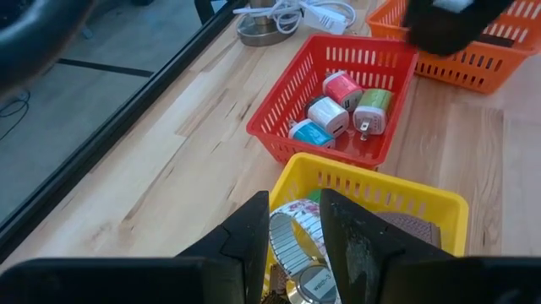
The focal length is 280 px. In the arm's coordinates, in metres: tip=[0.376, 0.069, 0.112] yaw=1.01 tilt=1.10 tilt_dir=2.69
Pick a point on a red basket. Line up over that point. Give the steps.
Red basket: at (279, 119)
Going straight down, the gripper lands at: (316, 272)
Gap right in the picture ≈ -0.022 m
Gap up in the picture ≈ 0.147 m
Picture right, in the arm's axes = (cos(yaw), sin(yaw)) = (cos(1.01), sin(1.01)) = (0.532, 0.847)
Picture up, in the arm's axes = (-sin(yaw), cos(yaw)) = (-0.847, 0.532)
Move = gap right × picture right + gap up × picture up = -0.022 × (0.532, 0.847) + 0.147 × (-0.847, 0.532) = (-0.136, 0.060) m
New position = tip + move = (0.376, 0.069) + (-0.136, 0.060) = (0.240, 0.129) m
Distance to move = √((-0.136)² + 0.060²) = 0.149 m
Already lined up (within 0.02 m)? 0.149 ≥ 0.02, so no
